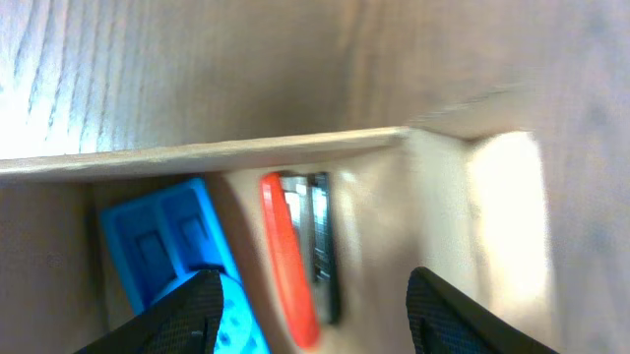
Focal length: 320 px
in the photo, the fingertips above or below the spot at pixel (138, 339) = Above.
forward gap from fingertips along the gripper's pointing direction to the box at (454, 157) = 13.4 cm.
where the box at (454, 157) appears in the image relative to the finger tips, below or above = Above.
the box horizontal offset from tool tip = 9.7 cm to the right.
